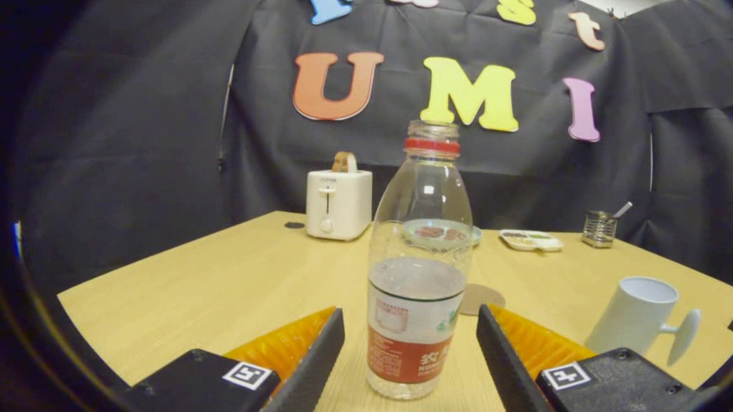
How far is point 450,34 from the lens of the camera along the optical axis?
80.9 centimetres

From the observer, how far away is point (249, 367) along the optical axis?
0.078 meters

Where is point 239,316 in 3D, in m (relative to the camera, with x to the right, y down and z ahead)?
(-0.161, 0.151, 0.283)

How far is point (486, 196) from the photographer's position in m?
0.818

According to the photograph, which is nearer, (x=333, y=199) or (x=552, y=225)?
(x=333, y=199)

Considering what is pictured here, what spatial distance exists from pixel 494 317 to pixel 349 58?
0.992 metres

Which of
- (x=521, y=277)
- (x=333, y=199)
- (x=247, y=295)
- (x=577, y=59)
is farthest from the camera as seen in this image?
(x=577, y=59)

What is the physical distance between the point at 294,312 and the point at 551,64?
1.227 metres

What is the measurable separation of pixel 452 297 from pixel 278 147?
85.8 centimetres

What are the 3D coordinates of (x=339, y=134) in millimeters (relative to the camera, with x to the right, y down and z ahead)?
(-91, -260, 853)

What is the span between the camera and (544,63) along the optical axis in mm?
770

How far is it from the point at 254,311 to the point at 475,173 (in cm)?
75.9

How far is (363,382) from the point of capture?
0.196 m

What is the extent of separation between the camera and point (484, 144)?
0.807 meters

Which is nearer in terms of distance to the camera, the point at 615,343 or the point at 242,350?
the point at 242,350

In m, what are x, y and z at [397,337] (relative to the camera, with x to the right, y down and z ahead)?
(0.016, 0.094, 0.152)

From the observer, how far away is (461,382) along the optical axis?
189 millimetres

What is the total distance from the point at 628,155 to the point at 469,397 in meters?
1.243

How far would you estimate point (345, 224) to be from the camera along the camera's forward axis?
595mm

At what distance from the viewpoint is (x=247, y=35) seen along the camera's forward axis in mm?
813

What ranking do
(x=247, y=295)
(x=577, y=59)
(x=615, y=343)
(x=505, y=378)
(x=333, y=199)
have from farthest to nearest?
(x=577, y=59) > (x=333, y=199) > (x=247, y=295) > (x=615, y=343) > (x=505, y=378)

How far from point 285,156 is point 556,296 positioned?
33.87 inches

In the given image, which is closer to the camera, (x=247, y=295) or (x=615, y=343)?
(x=615, y=343)
